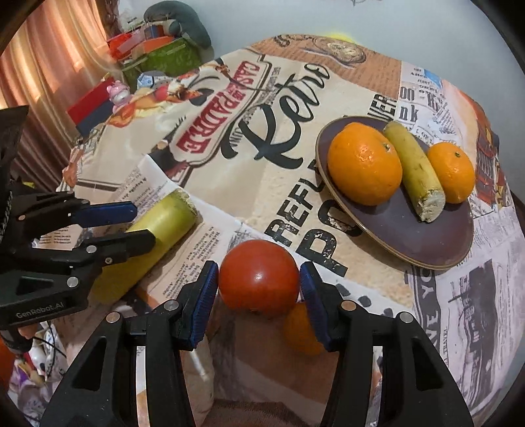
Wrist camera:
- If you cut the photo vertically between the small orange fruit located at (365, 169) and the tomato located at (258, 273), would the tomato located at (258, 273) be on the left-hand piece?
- yes
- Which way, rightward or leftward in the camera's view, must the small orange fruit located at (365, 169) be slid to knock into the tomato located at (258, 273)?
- leftward
